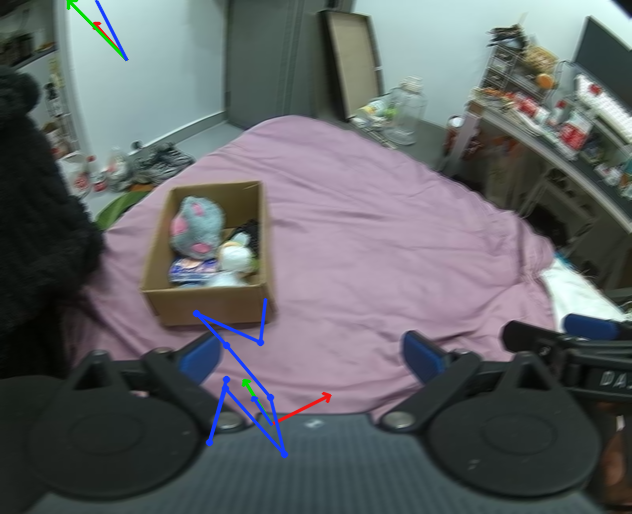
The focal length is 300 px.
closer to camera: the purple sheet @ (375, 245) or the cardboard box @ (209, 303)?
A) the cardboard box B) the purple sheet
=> A)
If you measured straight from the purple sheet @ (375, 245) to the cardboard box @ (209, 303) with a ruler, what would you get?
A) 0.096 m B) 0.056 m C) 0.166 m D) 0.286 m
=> D)
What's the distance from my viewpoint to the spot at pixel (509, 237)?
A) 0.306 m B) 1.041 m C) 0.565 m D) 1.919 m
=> C)
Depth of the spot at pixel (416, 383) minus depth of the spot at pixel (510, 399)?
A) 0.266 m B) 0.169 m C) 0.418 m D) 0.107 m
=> A)
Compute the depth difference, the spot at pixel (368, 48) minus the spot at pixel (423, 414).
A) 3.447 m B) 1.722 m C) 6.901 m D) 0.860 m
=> D)
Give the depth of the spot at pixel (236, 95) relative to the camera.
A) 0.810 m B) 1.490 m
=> B)
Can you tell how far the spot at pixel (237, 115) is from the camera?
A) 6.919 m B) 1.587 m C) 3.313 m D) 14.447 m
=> B)
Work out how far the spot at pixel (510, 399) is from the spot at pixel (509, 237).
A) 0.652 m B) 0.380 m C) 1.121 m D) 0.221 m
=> A)
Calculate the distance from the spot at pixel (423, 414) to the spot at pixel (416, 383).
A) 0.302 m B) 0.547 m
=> A)
